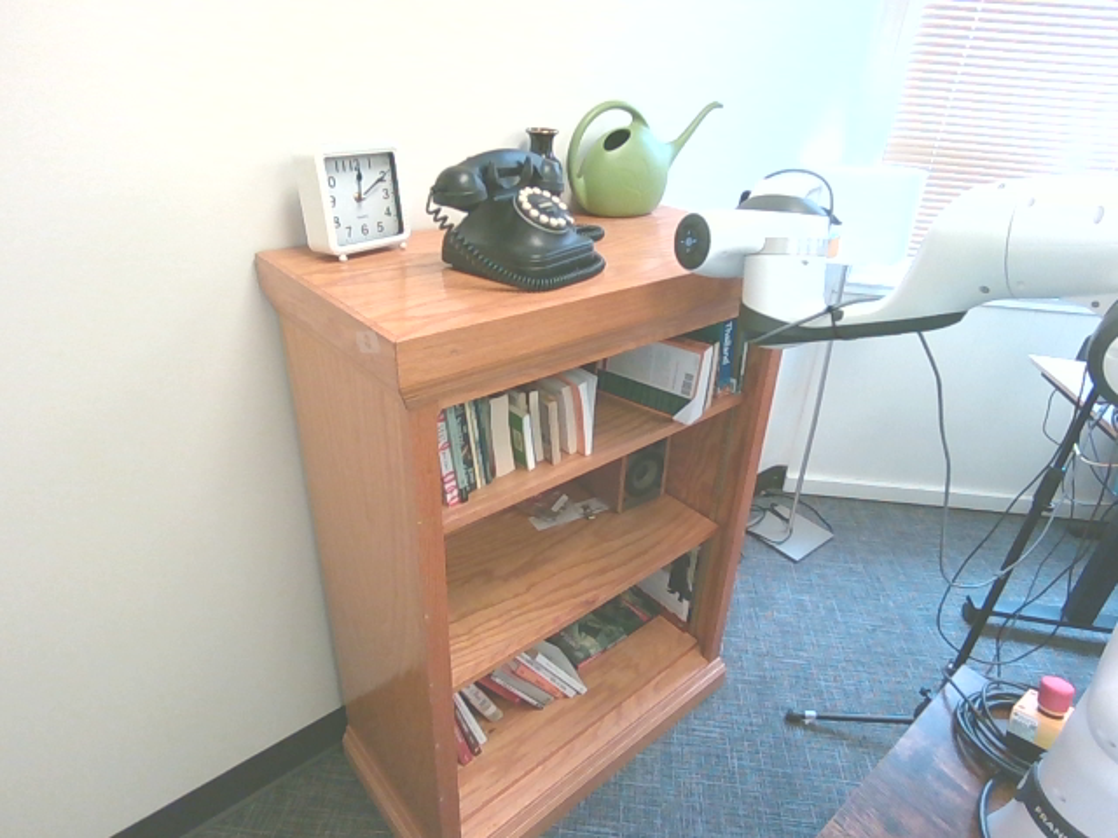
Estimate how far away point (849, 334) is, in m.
0.776
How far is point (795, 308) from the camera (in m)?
0.817
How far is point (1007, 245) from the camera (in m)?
0.625
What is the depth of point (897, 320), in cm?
73.1
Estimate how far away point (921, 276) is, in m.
0.695
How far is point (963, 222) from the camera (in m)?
0.652
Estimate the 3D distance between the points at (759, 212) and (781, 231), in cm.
3.9
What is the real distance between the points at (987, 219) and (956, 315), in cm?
10.3
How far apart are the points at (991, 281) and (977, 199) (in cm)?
7.7
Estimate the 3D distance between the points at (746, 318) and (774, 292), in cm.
4.7
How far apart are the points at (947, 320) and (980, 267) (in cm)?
7.0
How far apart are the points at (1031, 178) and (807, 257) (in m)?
0.226
